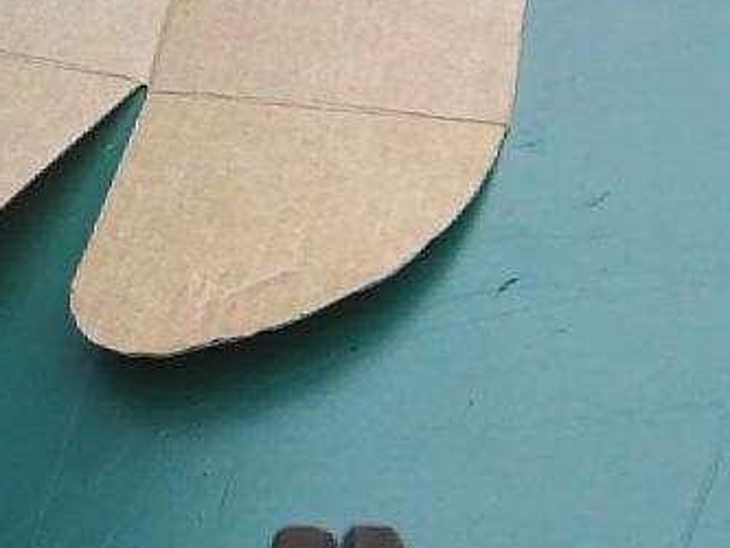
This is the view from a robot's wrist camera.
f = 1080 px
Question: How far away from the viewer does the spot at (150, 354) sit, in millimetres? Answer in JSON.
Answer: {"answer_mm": 244}

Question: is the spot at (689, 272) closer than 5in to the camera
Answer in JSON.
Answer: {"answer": false}

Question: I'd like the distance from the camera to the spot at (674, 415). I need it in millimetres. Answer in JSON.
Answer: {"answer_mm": 246}

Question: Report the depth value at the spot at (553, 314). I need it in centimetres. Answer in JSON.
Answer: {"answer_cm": 26.0}

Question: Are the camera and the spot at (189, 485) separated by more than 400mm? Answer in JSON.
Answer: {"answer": false}

